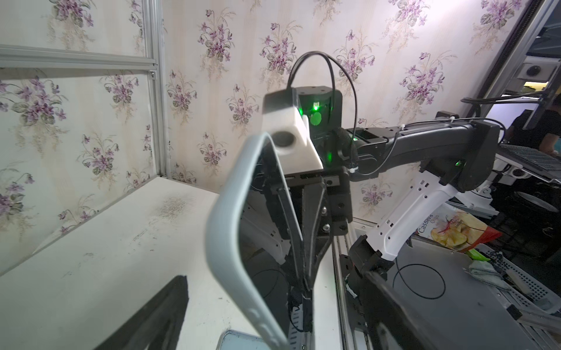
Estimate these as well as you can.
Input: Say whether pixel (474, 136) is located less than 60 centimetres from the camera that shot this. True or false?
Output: true
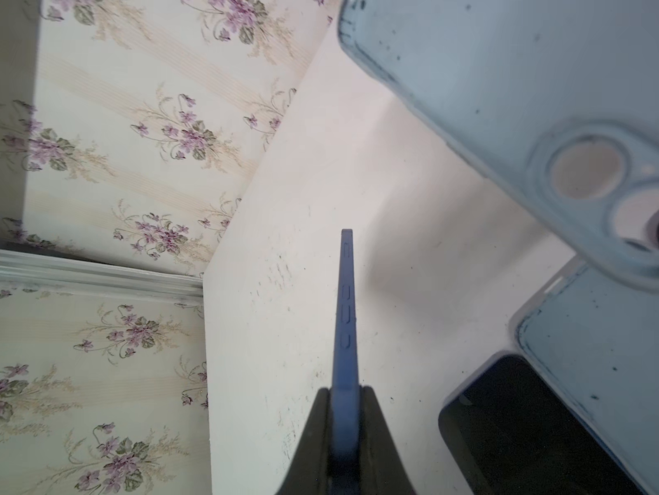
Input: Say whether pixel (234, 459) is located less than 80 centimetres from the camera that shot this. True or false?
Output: true
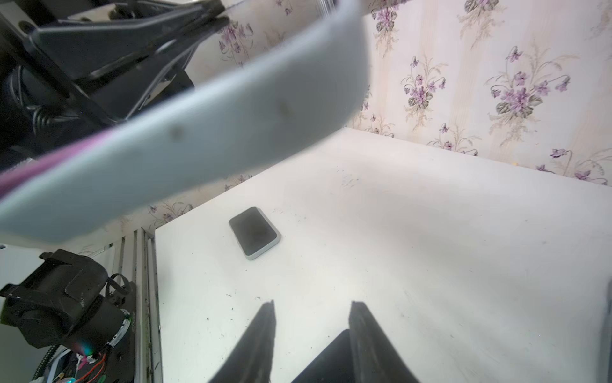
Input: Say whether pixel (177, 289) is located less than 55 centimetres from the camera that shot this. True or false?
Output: true
